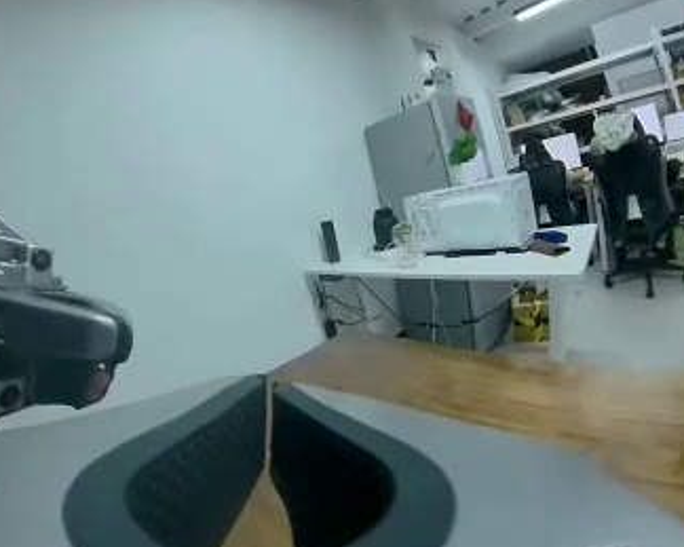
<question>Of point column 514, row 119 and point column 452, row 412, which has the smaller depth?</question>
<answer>point column 452, row 412</answer>
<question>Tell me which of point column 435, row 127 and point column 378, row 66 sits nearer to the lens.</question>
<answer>point column 435, row 127</answer>
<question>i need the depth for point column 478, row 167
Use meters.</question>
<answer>1.83</answer>
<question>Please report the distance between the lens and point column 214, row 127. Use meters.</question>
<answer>1.29</answer>
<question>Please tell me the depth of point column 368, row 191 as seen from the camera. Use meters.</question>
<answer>1.94</answer>
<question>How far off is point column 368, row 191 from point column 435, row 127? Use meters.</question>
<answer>0.55</answer>
